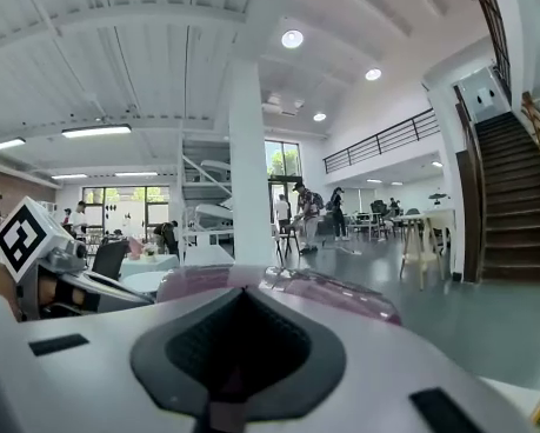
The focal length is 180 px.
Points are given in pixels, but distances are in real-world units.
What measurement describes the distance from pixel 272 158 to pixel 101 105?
21.128 ft

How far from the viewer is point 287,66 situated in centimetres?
468.6

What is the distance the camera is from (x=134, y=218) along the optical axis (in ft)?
14.555

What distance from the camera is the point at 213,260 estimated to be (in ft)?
7.494

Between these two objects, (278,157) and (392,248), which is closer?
(392,248)

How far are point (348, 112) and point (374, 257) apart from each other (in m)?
6.322

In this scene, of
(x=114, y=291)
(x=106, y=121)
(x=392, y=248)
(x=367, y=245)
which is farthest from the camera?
(x=367, y=245)

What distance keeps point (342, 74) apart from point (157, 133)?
6699mm

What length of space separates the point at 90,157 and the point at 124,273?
3.883 metres

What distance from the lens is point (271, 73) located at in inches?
192.60

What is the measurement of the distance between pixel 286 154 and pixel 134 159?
5.937 m

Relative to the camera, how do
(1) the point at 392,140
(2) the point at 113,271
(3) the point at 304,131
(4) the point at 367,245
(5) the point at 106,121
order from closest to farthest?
(2) the point at 113,271
(5) the point at 106,121
(4) the point at 367,245
(1) the point at 392,140
(3) the point at 304,131

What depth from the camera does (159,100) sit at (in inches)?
78.67

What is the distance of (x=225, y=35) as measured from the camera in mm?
1233

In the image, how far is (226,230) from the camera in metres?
1.534

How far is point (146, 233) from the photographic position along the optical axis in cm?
454.4

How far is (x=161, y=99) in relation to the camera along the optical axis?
6.506 ft

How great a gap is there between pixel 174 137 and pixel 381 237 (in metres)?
6.018

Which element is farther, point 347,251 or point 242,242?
point 347,251

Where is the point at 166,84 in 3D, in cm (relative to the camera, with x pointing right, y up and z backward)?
(-131.8, 172.4, -171.3)

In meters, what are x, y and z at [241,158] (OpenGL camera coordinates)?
(-0.225, 0.473, -1.378)

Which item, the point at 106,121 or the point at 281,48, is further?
the point at 281,48

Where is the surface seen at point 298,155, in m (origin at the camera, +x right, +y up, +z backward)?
(1.312, 2.717, -7.761)
